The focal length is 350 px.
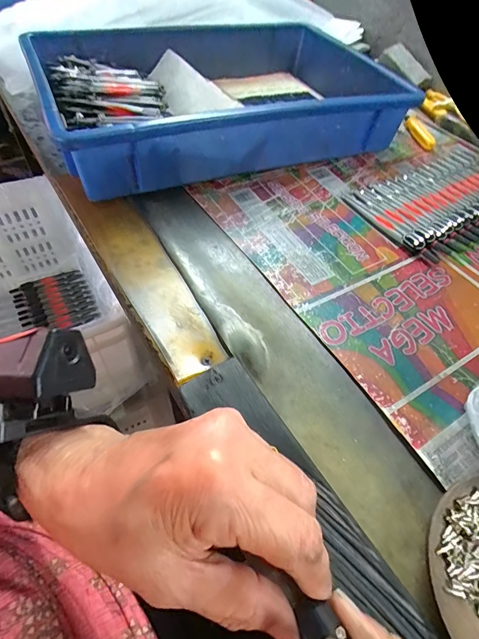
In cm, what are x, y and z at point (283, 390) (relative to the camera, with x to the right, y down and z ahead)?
(3.2, 5.2, 25.4)

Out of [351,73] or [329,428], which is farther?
[351,73]

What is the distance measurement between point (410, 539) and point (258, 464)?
0.449 ft

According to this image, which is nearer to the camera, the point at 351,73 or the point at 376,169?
the point at 376,169

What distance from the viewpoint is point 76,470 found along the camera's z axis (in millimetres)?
141

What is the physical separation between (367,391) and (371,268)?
0.445 ft

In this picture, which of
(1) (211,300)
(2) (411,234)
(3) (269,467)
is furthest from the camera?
(2) (411,234)

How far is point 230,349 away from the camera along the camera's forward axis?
0.877 feet

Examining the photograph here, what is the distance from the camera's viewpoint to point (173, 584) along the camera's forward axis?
124 millimetres

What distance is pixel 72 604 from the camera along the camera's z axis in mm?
218

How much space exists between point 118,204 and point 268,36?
399 millimetres

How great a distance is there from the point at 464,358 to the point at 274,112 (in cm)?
29.6

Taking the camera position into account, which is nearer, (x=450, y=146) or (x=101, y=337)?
(x=101, y=337)

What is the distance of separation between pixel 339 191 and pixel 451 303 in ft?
0.593

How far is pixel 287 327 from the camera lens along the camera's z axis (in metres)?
0.289

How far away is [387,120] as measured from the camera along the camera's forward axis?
1.410 ft

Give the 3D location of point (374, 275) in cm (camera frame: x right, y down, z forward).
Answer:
(12.9, -4.3, 33.3)

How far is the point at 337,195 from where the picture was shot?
0.404 metres

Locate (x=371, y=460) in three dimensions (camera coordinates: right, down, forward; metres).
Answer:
(0.087, 0.093, 0.230)

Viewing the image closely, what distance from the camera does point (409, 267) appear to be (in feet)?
1.128

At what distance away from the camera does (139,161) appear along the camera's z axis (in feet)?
1.104

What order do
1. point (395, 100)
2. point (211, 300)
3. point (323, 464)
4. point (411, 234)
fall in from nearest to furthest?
point (323, 464)
point (211, 300)
point (411, 234)
point (395, 100)

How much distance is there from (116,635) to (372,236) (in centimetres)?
38.8
